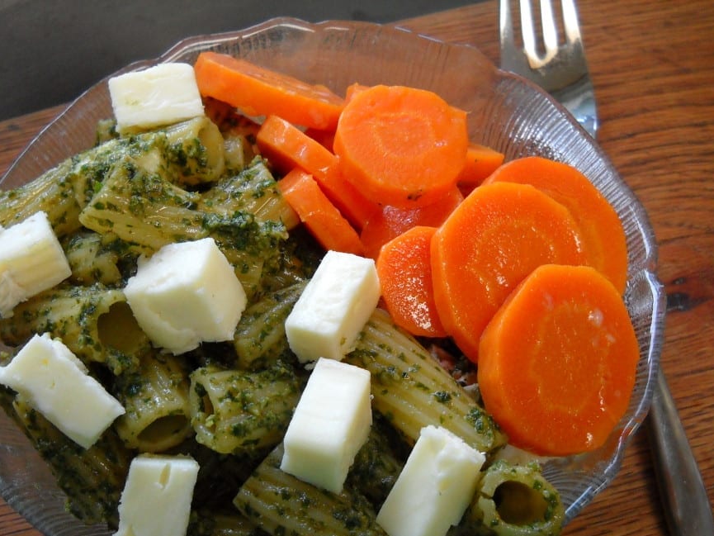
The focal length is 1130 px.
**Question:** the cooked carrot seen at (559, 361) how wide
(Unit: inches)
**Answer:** 1.3 inches

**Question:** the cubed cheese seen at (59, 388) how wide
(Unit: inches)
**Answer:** 0.5 inches

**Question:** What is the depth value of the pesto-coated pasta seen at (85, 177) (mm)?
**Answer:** 248 millimeters

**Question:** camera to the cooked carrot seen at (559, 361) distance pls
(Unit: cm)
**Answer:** 24.3 centimeters

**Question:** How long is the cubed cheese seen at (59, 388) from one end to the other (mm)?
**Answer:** 23 millimeters

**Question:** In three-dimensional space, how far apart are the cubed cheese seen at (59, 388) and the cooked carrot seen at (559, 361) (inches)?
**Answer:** 4.1 inches

